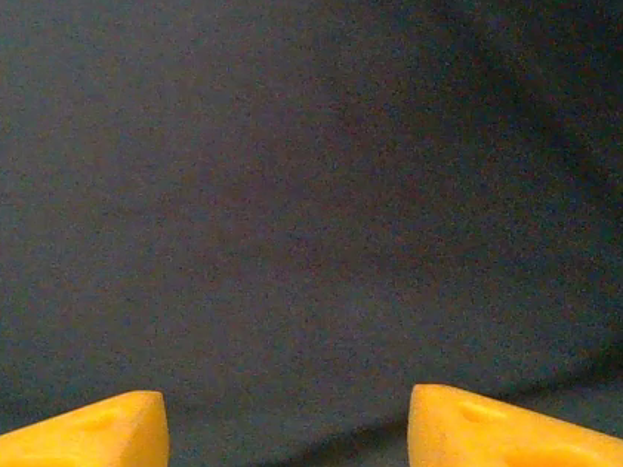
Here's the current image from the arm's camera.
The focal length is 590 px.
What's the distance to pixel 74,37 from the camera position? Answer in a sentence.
The z-distance from the camera to pixel 74,37 is 23.2 cm.

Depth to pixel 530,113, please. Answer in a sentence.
Pixel 530,113 sits 16.4 cm from the camera.

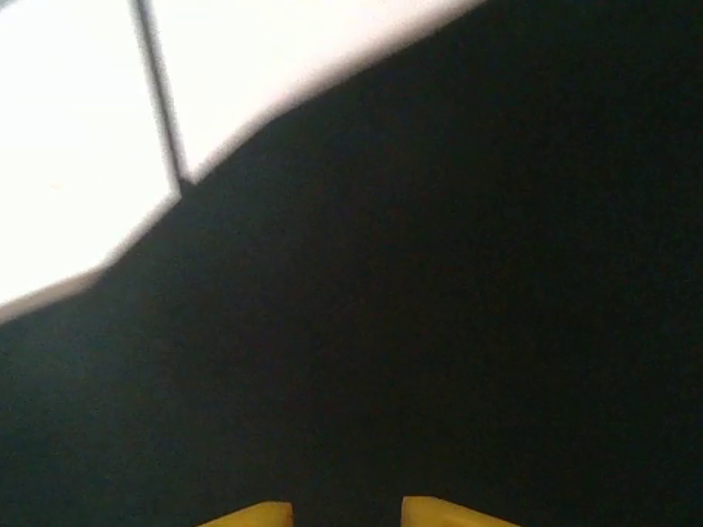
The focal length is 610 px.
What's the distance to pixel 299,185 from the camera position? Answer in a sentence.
The z-distance from the camera to pixel 299,185 is 13.7 cm.

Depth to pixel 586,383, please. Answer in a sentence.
Pixel 586,383 sits 11.2 cm from the camera.

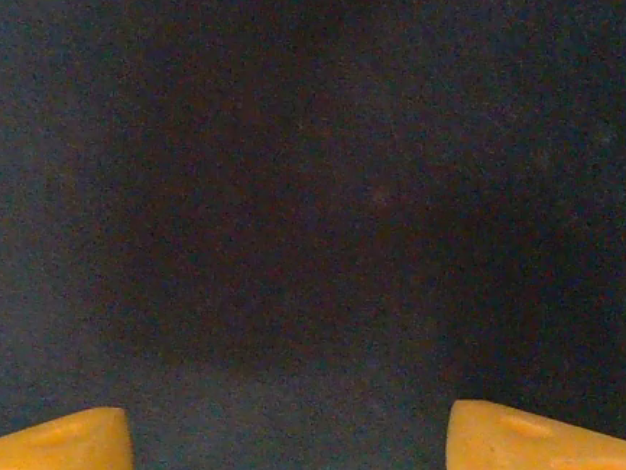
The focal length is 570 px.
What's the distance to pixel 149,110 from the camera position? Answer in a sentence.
The z-distance from the camera to pixel 149,110 is 10.6 cm.

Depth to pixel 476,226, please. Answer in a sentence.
Pixel 476,226 sits 9.9 cm from the camera.

